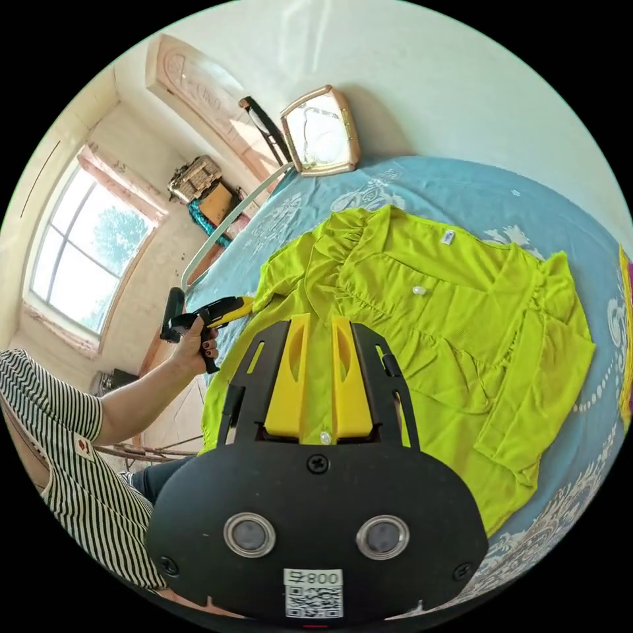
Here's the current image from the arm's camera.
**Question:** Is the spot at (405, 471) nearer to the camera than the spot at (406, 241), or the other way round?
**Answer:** The spot at (405, 471).

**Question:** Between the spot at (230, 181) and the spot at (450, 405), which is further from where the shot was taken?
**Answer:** The spot at (230, 181).

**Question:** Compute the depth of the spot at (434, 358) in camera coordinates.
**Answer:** 19.0 cm.

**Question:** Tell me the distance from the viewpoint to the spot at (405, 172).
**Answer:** 35.6 cm.

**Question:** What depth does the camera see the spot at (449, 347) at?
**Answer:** 18.2 cm.

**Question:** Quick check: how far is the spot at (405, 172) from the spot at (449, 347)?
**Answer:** 45.7 cm.

